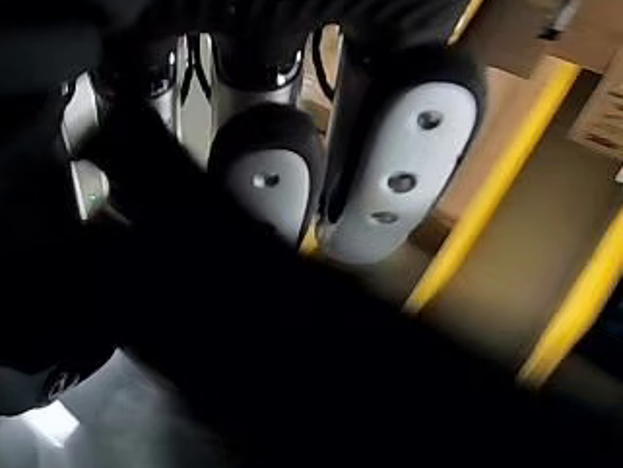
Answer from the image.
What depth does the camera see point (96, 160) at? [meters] 0.087 m.
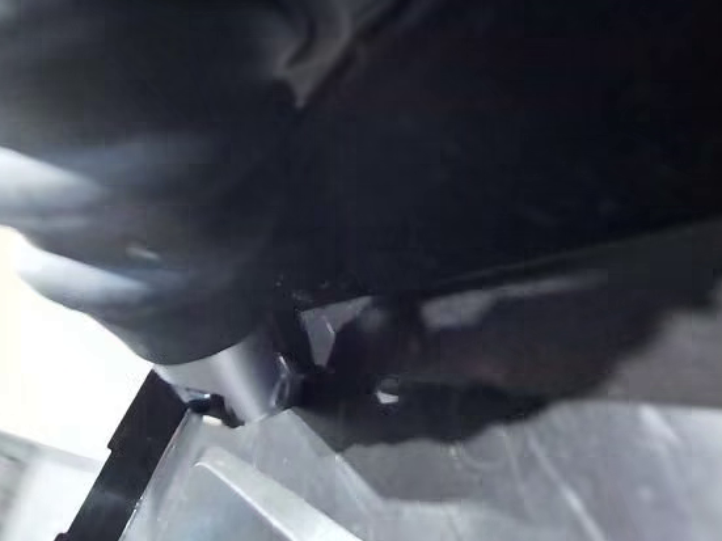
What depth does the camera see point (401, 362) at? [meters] 0.093 m.
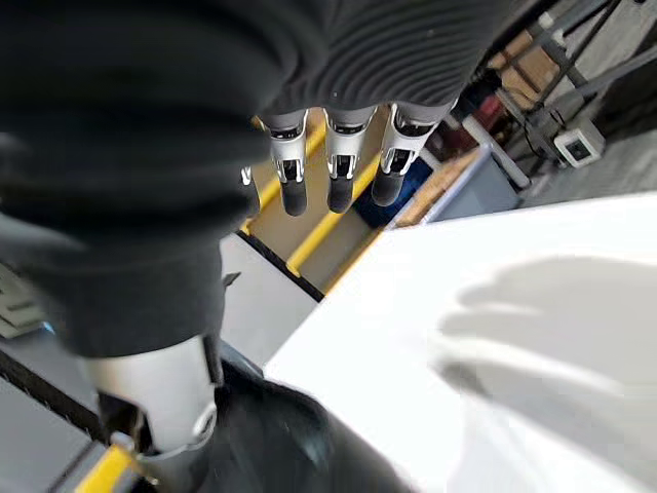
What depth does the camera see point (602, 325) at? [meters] 0.110 m.
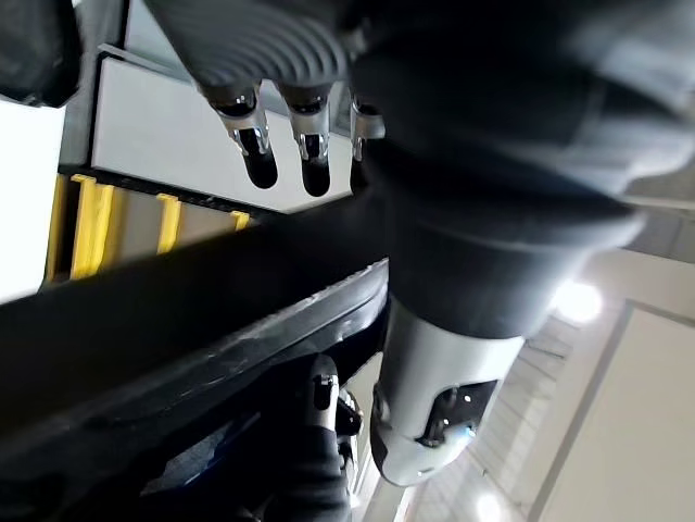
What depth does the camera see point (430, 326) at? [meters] 0.072 m.
